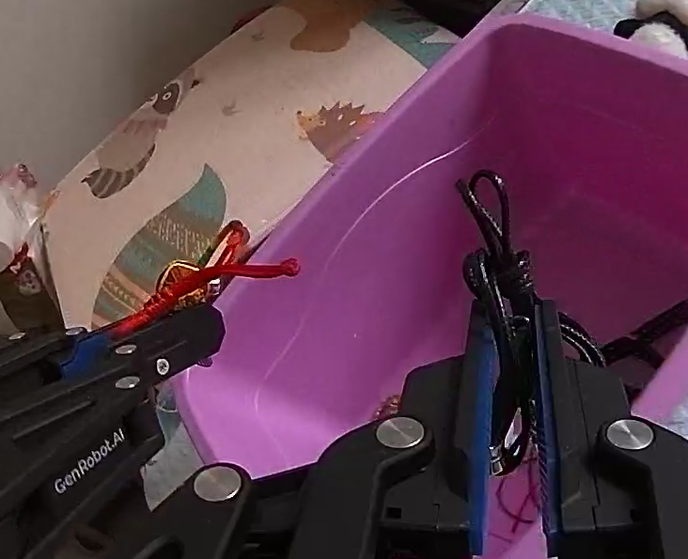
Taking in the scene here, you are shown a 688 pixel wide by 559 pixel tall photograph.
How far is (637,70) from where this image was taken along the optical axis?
0.300 metres

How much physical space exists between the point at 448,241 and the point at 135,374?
0.338 meters

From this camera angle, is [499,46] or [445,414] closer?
[445,414]

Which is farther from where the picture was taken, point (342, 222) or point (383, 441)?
point (342, 222)

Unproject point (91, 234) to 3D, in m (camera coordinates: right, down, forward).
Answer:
(-0.382, -0.051, 0.807)

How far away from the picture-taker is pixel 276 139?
76.3 cm

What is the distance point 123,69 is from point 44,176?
32.1 cm

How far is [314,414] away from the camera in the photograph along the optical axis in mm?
464

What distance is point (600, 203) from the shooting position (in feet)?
1.504

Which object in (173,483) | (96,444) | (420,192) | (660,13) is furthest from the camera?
(173,483)

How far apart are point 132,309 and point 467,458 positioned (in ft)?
2.238

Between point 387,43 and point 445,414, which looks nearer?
point 445,414

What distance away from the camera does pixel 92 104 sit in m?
1.224

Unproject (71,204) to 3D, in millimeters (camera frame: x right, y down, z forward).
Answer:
(-452, -100, 868)

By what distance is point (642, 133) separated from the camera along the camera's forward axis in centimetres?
34.1

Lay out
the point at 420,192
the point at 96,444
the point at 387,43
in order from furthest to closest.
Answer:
1. the point at 387,43
2. the point at 420,192
3. the point at 96,444

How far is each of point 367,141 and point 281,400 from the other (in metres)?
0.203

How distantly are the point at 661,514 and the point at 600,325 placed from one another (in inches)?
15.56

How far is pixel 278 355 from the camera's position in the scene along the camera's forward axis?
1.387 feet

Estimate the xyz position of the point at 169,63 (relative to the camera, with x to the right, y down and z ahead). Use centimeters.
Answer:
(-43.0, -47.3, 124.6)

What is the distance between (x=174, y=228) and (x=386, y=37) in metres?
0.413

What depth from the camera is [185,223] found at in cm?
74.3

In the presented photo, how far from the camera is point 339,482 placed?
3.00 inches
